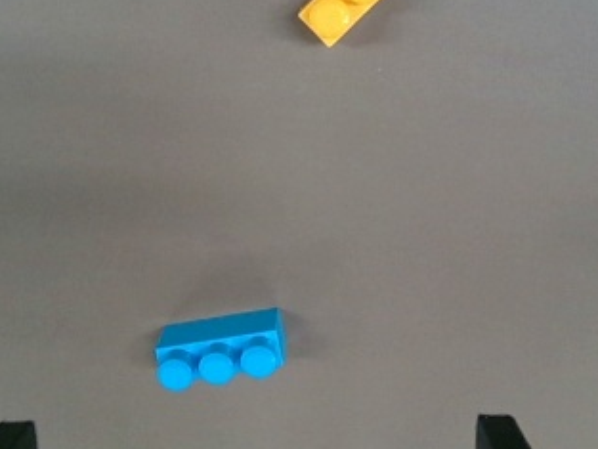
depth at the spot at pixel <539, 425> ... 0.647 metres
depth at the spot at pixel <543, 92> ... 0.539 metres
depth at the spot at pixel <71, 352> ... 0.627 metres
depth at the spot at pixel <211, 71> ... 0.537 metres
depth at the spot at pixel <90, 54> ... 0.534 metres
